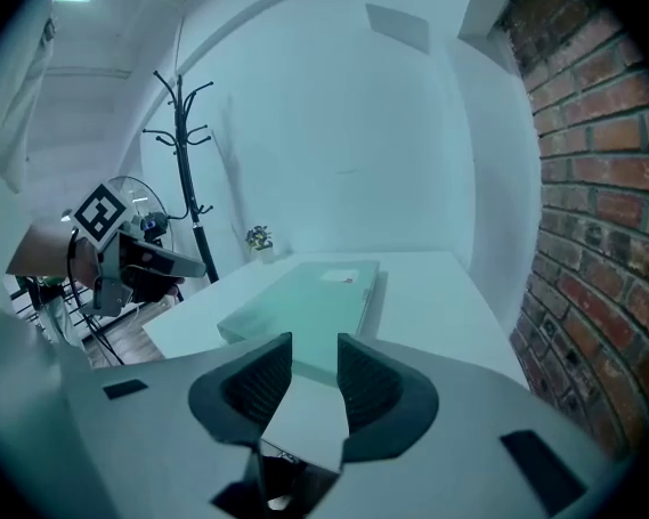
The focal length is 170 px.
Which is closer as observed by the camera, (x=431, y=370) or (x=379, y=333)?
(x=431, y=370)

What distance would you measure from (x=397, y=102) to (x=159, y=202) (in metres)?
1.565

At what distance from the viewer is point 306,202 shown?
66.3cm

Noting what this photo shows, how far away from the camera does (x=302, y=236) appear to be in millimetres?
721

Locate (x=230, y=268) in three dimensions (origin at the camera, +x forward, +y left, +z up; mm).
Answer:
(981, 575, -60)

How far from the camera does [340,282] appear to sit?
0.371m

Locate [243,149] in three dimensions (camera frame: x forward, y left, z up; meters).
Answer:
(0.678, 0.379, 0.517)

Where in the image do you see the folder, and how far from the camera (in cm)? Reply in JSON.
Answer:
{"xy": [317, 294], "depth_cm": 34.3}

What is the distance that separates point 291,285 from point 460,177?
0.550 metres

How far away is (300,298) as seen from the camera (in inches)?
13.39

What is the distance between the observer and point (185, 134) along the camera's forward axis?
51.5 centimetres

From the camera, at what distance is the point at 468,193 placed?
368 millimetres

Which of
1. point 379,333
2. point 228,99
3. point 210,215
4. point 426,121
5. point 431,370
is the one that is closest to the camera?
point 431,370

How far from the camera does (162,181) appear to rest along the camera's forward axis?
893 mm

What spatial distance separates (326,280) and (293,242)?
40.4 centimetres

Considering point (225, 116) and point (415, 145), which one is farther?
point (225, 116)

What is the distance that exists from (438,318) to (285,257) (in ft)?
1.957

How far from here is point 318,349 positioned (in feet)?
0.728
